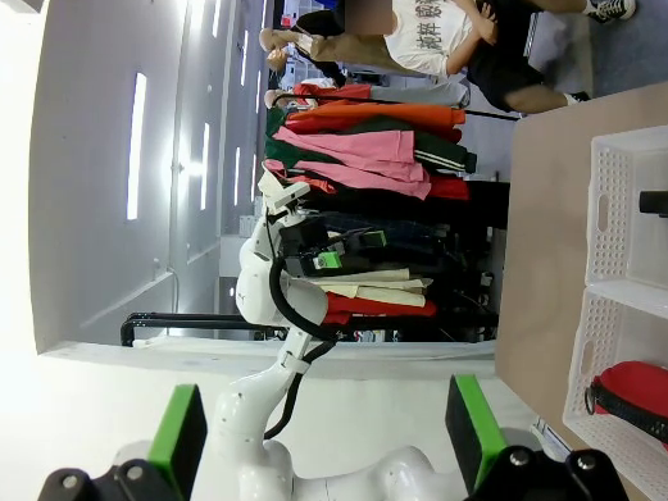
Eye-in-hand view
(1) In terms of distance to the camera, which is greater: the surface at (x=559, y=76) or the surface at (x=172, y=196)?
Solution: the surface at (x=172, y=196)
(2) How much distance separates the camera from the surface at (x=198, y=244), in meters?
Solution: 4.26m
(3) Is the camera closer to the surface at (x=96, y=182) than to the surface at (x=9, y=21)? Yes or no?
Solution: no
